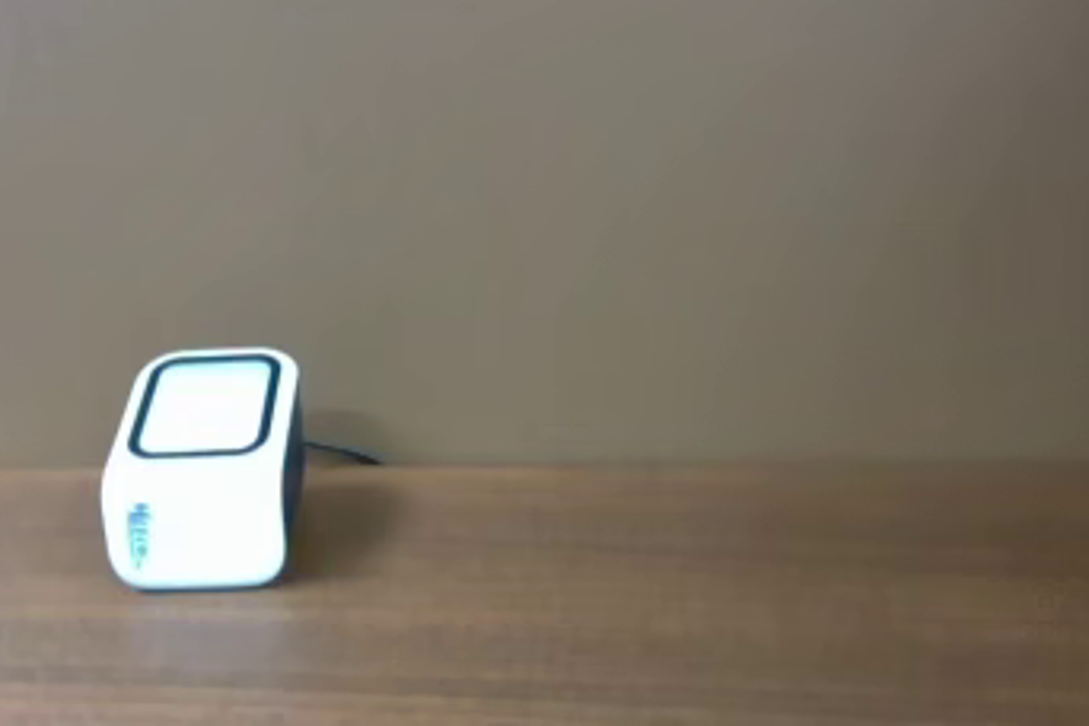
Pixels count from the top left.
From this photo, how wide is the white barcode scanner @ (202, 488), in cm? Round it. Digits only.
10

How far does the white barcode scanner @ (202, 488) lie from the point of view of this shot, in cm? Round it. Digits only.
50

